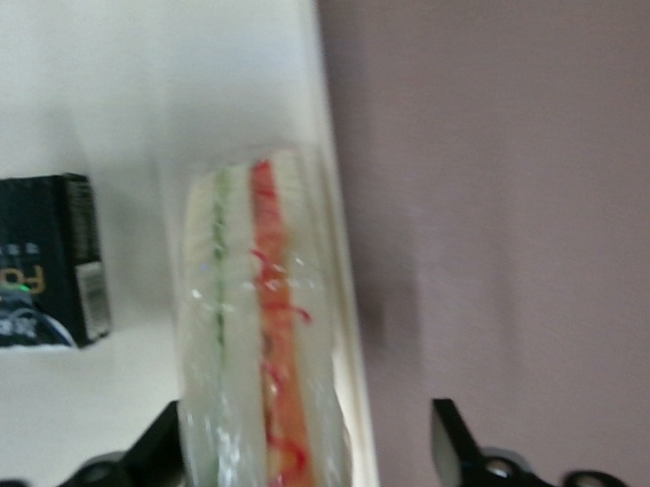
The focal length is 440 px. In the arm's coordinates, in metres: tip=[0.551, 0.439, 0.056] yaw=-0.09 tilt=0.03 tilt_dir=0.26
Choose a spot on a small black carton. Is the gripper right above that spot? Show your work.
Small black carton: pixel (30, 260)
Spot straight below the gripper: (316, 406)
Gap right in the image ~ -0.114 m
Gap up in the image ~ 0.051 m
Image right, in the arm's axes = (cos(yaw), sin(yaw)) = (cos(-0.09), sin(-0.09)) = (0.996, -0.090)
Image up, in the arm's axes = (-sin(yaw), cos(yaw)) = (0.090, 0.996)
Move = gap right * image right + gap up * image up = -0.114 * (0.996, -0.090) + 0.051 * (0.090, 0.996) = (-0.109, 0.061) m
Target = tip + move = (0.551, 0.439) + (-0.109, 0.061) = (0.442, 0.500) m
Length of the move = sqrt((-0.109)**2 + 0.061**2) = 0.125 m
Lined up (within 0.02 m)? 0.125 >= 0.02, so no
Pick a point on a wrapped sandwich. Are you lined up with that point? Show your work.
Wrapped sandwich: pixel (259, 346)
Spot straight below the gripper: (316, 406)
Gap right in the image ~ -0.015 m
Gap up in the image ~ 0.031 m
Image right, in the arm's axes = (cos(yaw), sin(yaw)) = (cos(-0.09), sin(-0.09)) = (0.996, -0.090)
Image up, in the arm's axes = (-sin(yaw), cos(yaw)) = (0.090, 0.996)
Move = gap right * image right + gap up * image up = -0.015 * (0.996, -0.090) + 0.031 * (0.090, 0.996) = (-0.012, 0.032) m
Target = tip + move = (0.551, 0.439) + (-0.012, 0.032) = (0.539, 0.471) m
Length of the move = sqrt((-0.012)**2 + 0.032**2) = 0.034 m
Lined up (within 0.02 m)? 0.034 >= 0.02, so no
